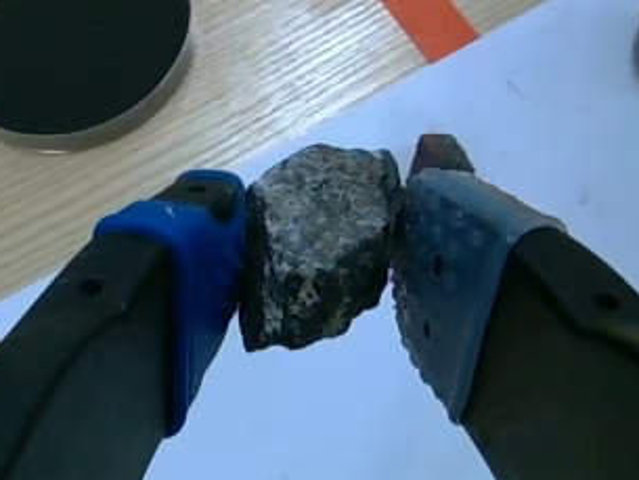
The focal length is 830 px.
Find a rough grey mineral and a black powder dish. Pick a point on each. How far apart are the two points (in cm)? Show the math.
Rough grey mineral: pixel (321, 214), depth ~ 13.1 cm
Black powder dish: pixel (76, 53), depth ~ 27.8 cm
Difference across the image ~ 8.4 cm
Depth difference = 27.8 - 13.1 = 14.7 cm
Total distance = sqrt(difference across the image**2 + depth difference**2) = sqrt(8.4**2 + 14.7**2) = 16.9 cm
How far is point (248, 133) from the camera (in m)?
0.27
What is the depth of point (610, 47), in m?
0.27
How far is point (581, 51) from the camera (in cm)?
26.9
